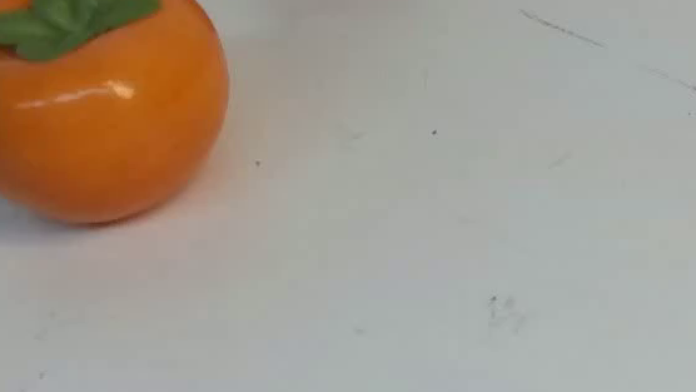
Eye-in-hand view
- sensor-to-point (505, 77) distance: 39.8 cm.
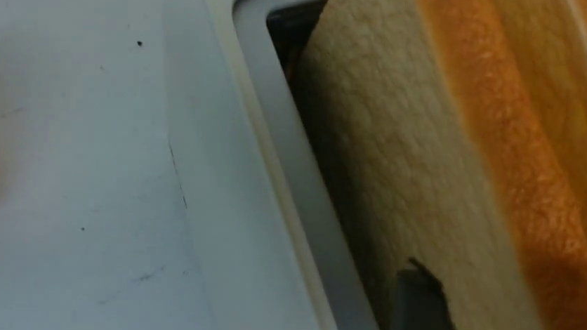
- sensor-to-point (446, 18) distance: 11.8 cm.
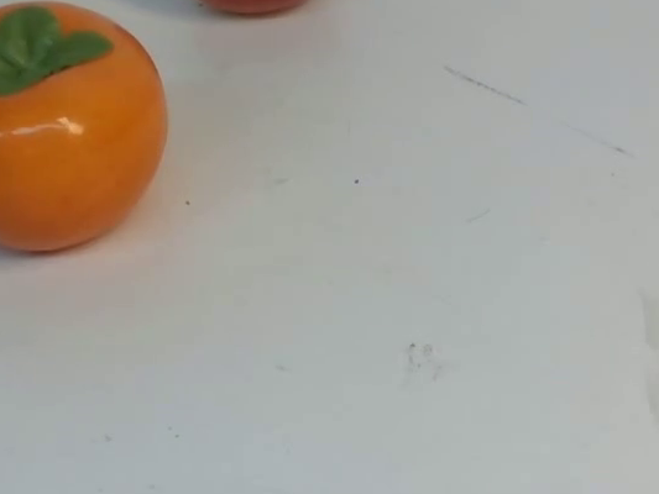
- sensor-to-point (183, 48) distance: 46.7 cm.
